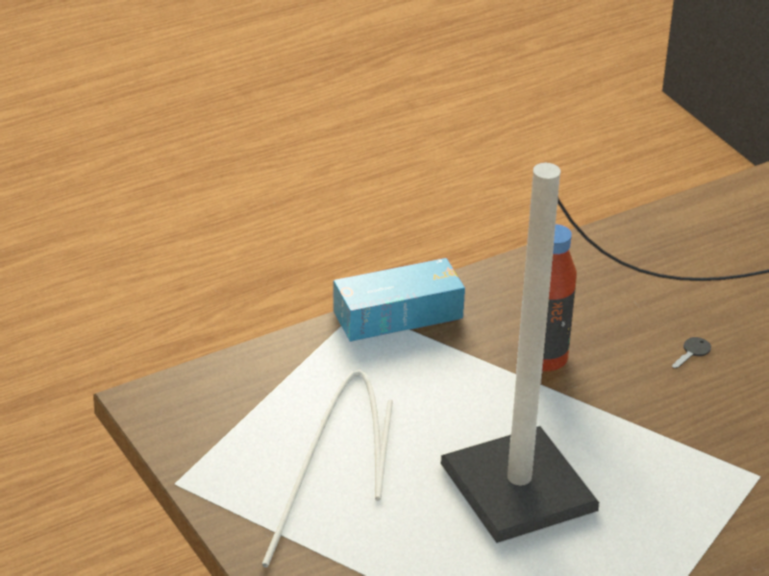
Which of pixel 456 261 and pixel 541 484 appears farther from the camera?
pixel 456 261

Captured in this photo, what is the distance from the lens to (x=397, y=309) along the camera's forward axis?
2117 mm

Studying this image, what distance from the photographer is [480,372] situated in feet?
6.857

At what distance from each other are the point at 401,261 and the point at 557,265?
5.465 feet

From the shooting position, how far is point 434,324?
2146 millimetres

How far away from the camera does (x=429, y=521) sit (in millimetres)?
1925

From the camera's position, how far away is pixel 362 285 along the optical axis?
2.130m

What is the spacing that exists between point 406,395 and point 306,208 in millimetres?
1764

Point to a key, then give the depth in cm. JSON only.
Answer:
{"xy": [693, 349], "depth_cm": 212.4}

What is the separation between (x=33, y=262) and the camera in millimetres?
3656

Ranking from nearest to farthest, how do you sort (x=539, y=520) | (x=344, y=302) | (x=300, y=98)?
(x=539, y=520) → (x=344, y=302) → (x=300, y=98)

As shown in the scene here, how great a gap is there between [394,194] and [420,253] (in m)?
0.181

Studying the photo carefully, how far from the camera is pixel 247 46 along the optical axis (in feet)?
13.864

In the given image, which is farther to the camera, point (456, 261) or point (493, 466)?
point (456, 261)

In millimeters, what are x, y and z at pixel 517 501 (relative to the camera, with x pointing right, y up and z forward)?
(120, -192, 1927)

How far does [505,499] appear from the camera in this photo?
192.8 cm

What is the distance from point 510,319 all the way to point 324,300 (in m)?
1.455

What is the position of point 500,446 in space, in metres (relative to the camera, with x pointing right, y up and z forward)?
(0.107, -0.147, 1.984)
